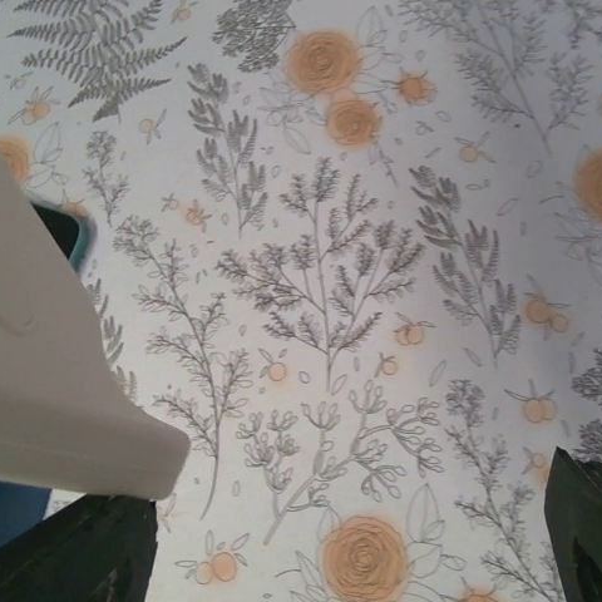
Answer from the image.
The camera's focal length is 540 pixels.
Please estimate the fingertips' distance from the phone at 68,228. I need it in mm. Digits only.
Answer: 254
